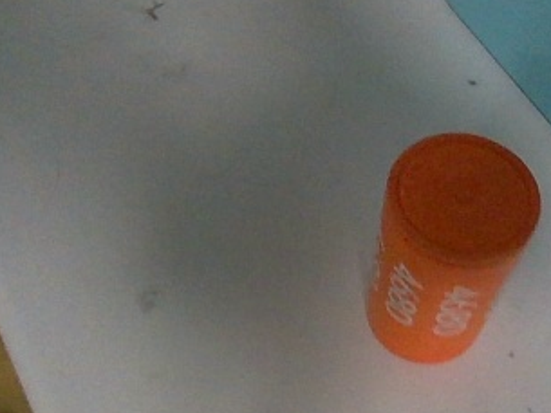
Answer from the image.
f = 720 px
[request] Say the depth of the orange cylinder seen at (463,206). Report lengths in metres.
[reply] Its depth is about 0.207 metres.
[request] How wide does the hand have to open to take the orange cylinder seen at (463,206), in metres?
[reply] I'd estimate 0.040 metres.
